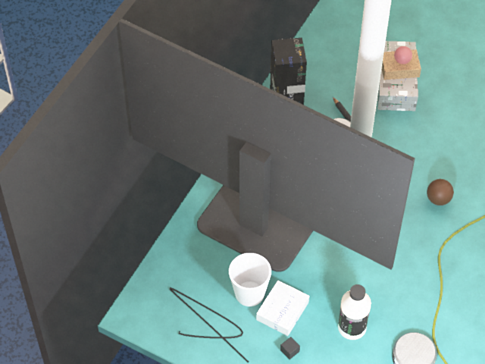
Seen from the camera, the spot at pixel <228, 6> lies at a depth of 2.95 m.
Ranking the bottle at <354, 312> and the spot at pixel <313, 51> by depth, the farther comes out as the spot at pixel <313, 51>.
The scene depth at the box at <283, 308> is 2.55 m.
Ranking the spot at pixel <260, 220> and the spot at pixel <6, 64> by depth, the farther comes out as the spot at pixel <6, 64>.
The distance between the lens and the ball at <403, 54> is 2.80 m.
The box at <283, 308> and the bottle at <354, 312> sit about 0.16 m from each other.
The camera sees the spot at pixel <289, 249> at a depth of 2.65 m.
The spot at pixel <185, 157> appears at a camera distance of 2.65 m.
